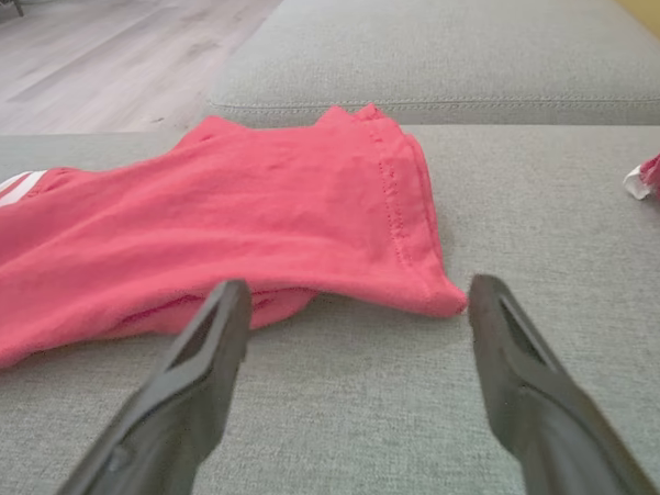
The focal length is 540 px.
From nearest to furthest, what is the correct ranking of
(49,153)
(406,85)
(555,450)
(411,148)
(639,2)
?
(555,450)
(411,148)
(49,153)
(406,85)
(639,2)

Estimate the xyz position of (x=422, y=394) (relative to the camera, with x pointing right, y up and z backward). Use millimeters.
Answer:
(32, -52, -187)

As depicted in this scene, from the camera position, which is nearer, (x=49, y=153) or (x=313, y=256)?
(x=313, y=256)

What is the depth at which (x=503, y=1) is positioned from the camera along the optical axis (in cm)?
70.8

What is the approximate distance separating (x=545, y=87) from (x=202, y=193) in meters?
0.411

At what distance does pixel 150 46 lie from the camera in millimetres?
2052

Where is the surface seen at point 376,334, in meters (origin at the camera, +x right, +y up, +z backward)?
(0.018, -0.034, -0.210)

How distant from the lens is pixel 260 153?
10.01 inches

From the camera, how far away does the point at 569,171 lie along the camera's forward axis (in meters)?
0.310

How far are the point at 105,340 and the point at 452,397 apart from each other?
138 mm

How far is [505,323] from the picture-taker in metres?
0.090

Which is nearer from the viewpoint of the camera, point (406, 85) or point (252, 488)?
point (252, 488)

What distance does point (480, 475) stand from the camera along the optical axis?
163 mm

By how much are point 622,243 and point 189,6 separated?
2745mm

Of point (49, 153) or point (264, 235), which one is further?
point (49, 153)

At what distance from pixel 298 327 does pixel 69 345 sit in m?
0.092

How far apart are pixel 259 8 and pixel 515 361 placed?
2633 millimetres

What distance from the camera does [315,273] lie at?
20.5cm

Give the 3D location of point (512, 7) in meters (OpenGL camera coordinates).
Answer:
(0.233, 0.307, -0.679)

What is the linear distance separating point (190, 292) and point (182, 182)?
6.2cm

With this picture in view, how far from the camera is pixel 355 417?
183mm

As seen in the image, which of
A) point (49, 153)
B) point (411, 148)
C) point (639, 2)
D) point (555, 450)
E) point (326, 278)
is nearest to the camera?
point (555, 450)

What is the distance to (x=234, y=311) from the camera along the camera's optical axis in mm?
101
